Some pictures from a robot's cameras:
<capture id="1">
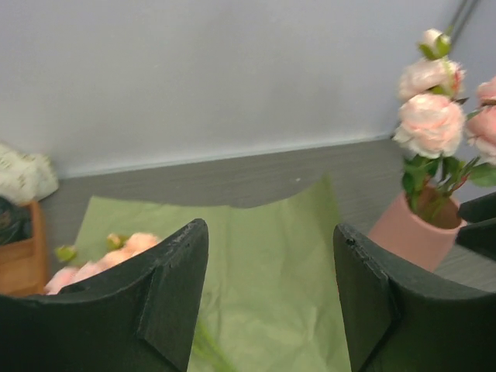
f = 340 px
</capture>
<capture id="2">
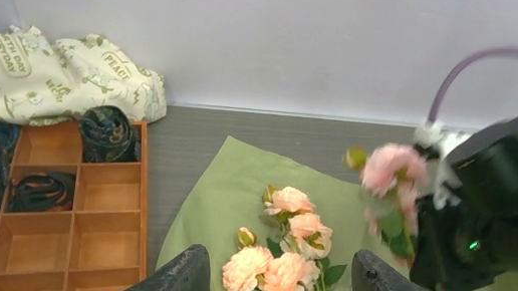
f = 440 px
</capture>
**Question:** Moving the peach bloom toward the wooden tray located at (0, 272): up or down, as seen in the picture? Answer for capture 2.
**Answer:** down

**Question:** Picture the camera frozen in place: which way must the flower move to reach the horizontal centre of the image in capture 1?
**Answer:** left

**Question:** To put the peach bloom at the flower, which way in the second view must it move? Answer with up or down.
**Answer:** down

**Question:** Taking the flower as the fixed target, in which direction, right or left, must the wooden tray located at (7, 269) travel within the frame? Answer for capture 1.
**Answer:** right

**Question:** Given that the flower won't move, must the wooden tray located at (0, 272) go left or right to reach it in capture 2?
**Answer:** right

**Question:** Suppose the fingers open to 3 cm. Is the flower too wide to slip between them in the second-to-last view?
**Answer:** yes

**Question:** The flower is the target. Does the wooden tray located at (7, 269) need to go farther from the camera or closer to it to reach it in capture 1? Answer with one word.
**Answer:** closer

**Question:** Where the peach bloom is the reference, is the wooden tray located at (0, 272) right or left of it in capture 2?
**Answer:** left

